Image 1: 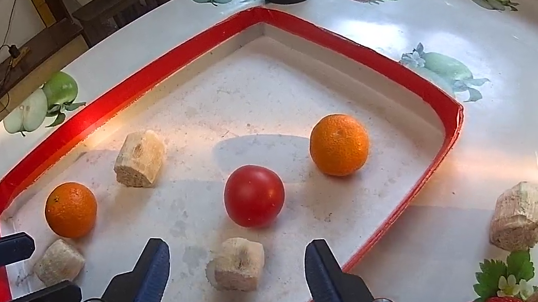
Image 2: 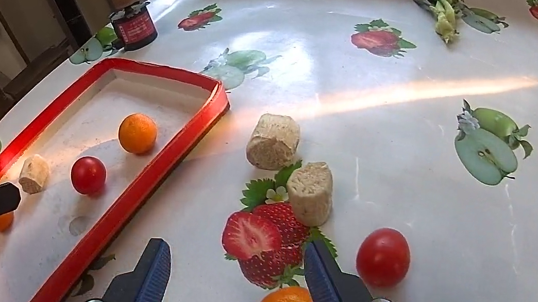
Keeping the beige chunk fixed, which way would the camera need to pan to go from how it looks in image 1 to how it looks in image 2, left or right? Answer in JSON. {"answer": "left"}
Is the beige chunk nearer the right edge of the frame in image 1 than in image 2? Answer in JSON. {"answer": "no"}
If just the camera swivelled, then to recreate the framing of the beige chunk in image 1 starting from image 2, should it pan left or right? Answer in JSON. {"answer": "right"}
